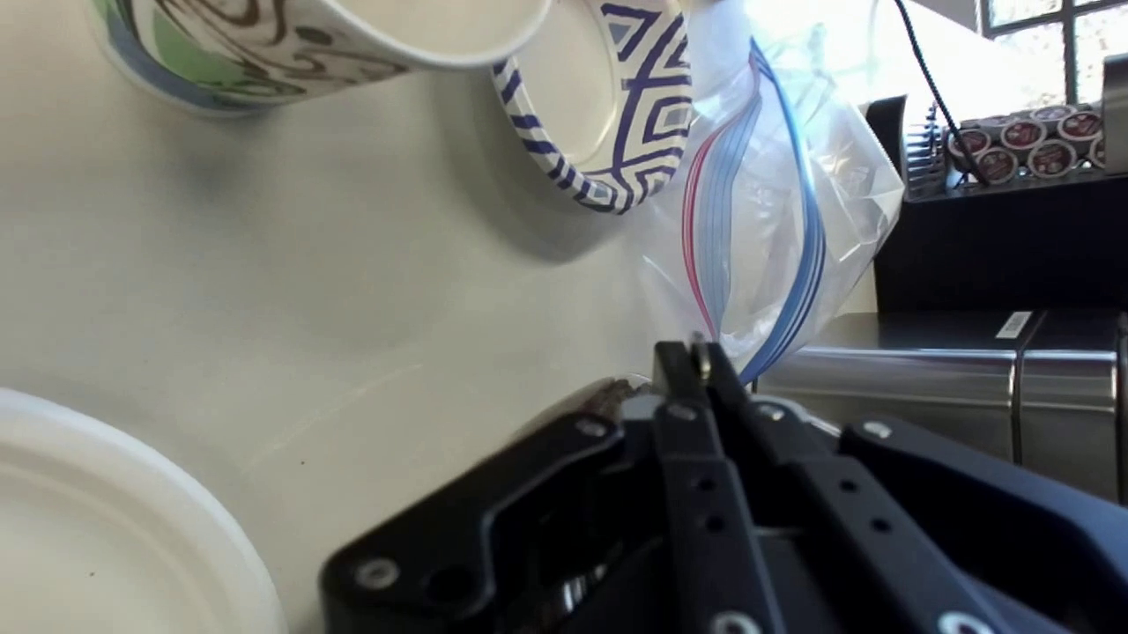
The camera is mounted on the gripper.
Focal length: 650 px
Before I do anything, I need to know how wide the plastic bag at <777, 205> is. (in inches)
5.0 inches
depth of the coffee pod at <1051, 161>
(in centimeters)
84.0 centimeters
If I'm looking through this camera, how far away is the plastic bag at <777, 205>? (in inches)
13.7 inches
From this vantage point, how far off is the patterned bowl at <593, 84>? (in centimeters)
35.2 centimeters
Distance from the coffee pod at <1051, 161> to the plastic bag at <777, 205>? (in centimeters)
72.6 centimeters
